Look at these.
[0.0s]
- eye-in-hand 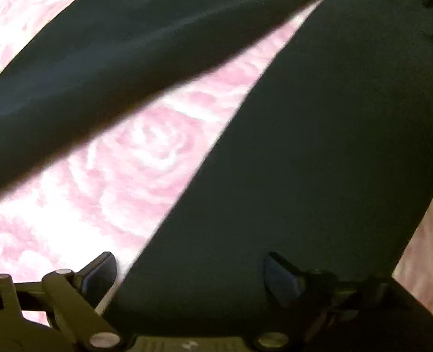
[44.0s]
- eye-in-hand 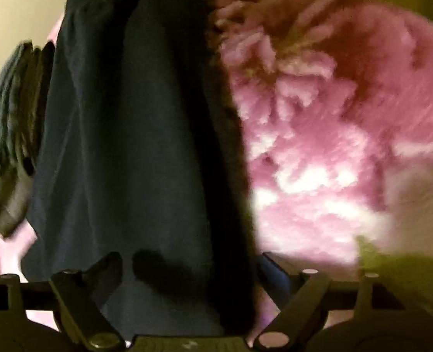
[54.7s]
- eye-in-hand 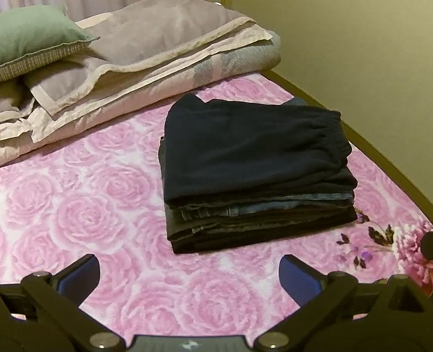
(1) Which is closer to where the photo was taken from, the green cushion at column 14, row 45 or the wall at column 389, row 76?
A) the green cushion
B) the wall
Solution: A) the green cushion
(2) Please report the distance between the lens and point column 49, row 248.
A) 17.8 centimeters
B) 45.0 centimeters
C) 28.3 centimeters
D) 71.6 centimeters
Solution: B) 45.0 centimeters
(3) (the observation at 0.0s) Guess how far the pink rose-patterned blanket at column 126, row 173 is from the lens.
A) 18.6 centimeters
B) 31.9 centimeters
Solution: A) 18.6 centimeters
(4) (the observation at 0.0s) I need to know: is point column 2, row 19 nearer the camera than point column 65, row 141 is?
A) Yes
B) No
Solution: B) No
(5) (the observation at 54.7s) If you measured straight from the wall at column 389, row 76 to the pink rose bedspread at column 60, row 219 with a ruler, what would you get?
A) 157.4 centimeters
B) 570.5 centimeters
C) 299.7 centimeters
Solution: A) 157.4 centimeters
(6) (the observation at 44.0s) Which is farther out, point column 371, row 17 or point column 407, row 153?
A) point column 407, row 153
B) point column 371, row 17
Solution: B) point column 371, row 17
